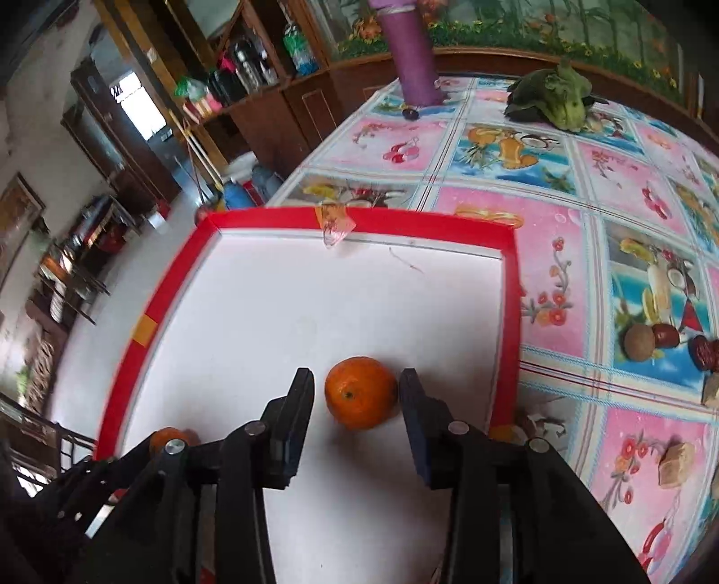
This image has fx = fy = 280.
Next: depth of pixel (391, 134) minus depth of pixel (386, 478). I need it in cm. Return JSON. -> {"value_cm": 18.2}
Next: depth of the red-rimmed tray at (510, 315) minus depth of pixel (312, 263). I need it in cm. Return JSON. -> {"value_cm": -6.9}
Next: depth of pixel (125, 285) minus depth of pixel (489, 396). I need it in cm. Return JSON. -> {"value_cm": 188.3}
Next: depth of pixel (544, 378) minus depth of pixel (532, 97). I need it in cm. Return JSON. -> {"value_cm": -8.7}
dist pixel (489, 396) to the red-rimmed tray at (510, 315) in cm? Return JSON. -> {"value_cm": 4.3}
